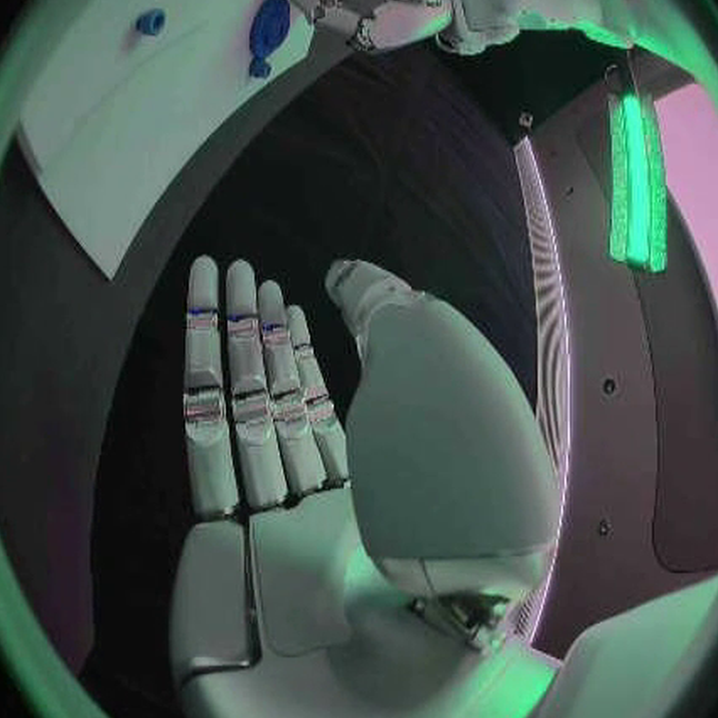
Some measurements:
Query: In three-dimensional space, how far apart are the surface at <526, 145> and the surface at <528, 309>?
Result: 1.72m
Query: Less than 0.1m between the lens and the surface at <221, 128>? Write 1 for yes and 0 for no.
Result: 0
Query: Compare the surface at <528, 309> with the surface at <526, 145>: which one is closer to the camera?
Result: the surface at <528, 309>
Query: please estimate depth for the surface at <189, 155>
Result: 0.15m
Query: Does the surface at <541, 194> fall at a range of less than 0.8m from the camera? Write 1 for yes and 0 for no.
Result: 0
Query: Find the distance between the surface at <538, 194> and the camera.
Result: 1.51m
